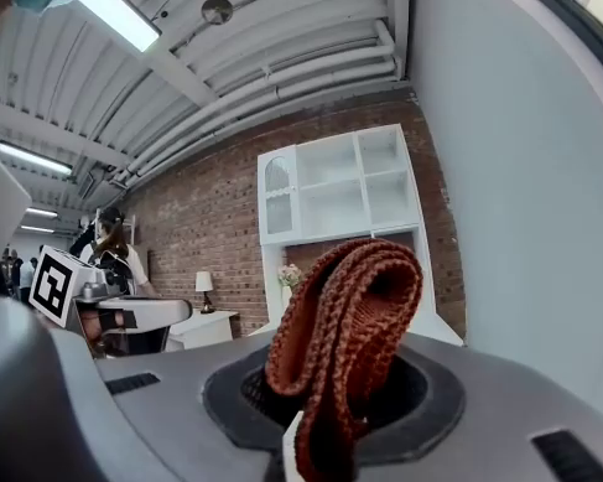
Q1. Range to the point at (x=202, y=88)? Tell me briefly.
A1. The range from the camera to the point at (x=202, y=88) is 154.9 cm.

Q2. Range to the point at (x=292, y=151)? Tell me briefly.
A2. The range from the camera to the point at (x=292, y=151) is 122.4 cm.

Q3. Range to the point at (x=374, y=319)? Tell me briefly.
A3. The range from the camera to the point at (x=374, y=319) is 6.5 cm.

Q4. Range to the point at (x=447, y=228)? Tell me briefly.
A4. The range from the camera to the point at (x=447, y=228) is 108.1 cm.

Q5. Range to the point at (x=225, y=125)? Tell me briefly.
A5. The range from the camera to the point at (x=225, y=125) is 178.1 cm.

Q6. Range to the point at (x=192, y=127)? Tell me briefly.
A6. The range from the camera to the point at (x=192, y=127) is 175.4 cm.

